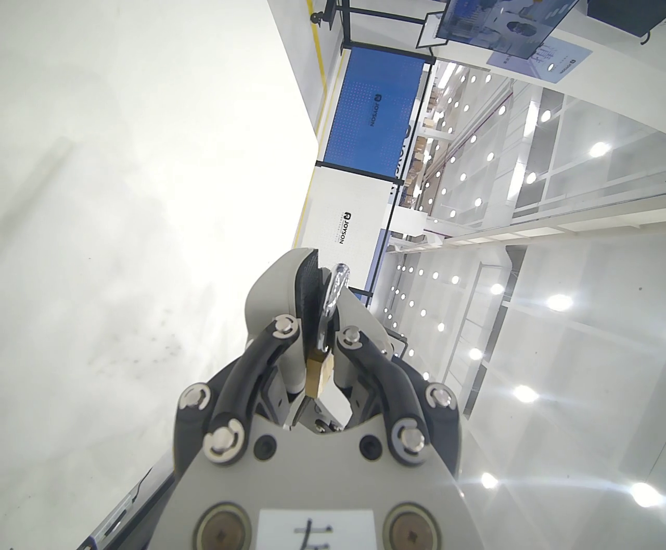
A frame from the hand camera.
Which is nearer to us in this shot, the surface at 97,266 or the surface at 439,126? The surface at 97,266.
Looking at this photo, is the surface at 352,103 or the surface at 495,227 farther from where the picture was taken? The surface at 495,227.
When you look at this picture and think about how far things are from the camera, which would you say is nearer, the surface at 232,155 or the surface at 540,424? The surface at 232,155.
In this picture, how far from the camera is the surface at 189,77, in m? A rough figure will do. 0.2 metres.
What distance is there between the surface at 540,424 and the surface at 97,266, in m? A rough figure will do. 6.1 metres.
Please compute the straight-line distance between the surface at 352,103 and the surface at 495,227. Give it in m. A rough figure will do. 3.8 metres.
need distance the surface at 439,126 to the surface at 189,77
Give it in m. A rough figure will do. 7.2 metres.
